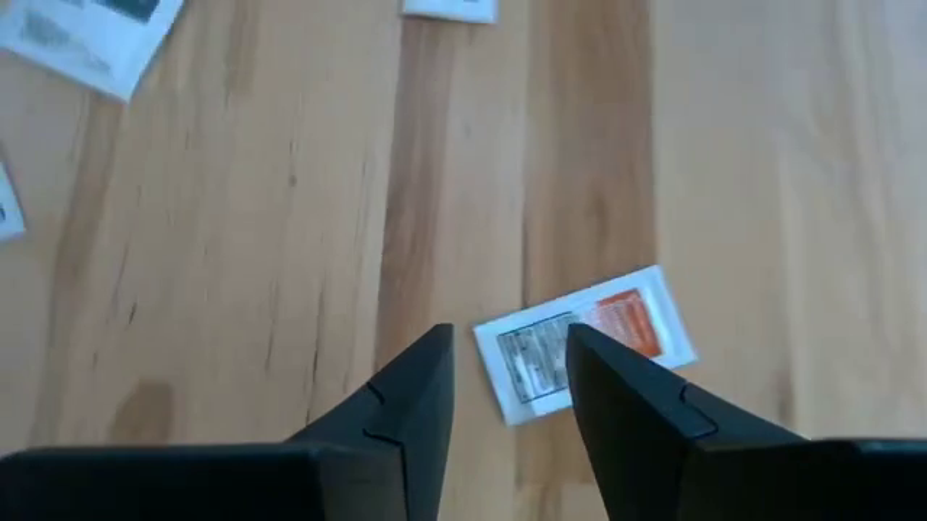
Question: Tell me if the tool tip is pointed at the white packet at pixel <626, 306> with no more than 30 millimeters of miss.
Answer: no

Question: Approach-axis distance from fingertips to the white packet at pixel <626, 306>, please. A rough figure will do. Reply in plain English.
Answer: About 46 millimeters, forward only.

